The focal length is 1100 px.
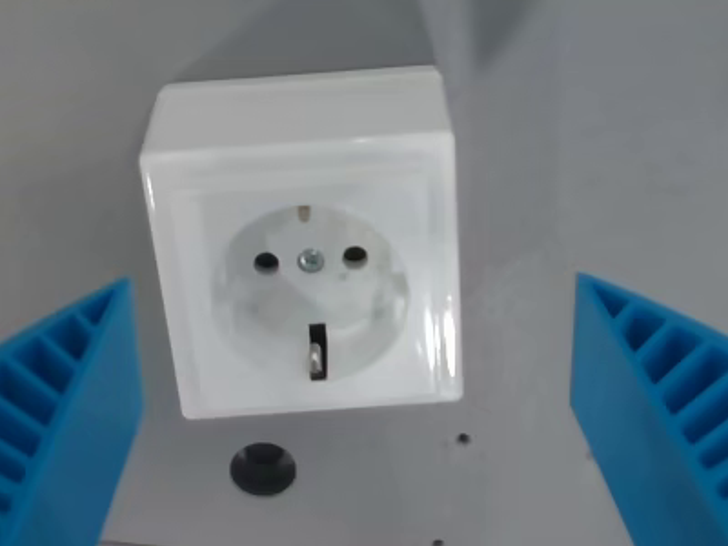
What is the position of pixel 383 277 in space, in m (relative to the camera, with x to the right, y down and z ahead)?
(0.004, 0.001, 0.231)

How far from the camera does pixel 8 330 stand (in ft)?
0.914

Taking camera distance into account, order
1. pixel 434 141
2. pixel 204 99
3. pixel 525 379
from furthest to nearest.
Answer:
pixel 525 379
pixel 204 99
pixel 434 141

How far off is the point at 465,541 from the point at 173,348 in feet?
0.407

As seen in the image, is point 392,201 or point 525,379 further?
point 525,379

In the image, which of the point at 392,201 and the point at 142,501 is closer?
the point at 392,201

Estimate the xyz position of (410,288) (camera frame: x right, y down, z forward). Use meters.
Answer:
(0.009, 0.003, 0.222)

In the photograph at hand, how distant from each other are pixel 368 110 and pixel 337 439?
0.105 m

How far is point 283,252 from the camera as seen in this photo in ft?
0.769

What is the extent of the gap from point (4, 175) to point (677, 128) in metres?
0.158

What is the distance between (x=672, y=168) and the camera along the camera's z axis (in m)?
0.264

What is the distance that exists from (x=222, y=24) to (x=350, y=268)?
0.202ft

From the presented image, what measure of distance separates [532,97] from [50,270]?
0.124 metres

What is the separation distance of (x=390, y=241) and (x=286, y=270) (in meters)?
0.030

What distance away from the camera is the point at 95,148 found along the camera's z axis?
25.8cm

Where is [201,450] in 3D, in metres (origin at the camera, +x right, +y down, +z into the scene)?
(-0.044, 0.048, 0.296)

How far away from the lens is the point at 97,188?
0.262 metres

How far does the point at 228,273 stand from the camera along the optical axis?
0.226m

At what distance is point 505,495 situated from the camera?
305 mm

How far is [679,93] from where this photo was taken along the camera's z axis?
25.6 centimetres

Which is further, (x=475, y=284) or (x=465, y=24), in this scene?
(x=475, y=284)

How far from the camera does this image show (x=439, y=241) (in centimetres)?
21.9

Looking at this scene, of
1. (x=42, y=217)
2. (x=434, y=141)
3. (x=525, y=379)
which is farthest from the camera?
(x=525, y=379)
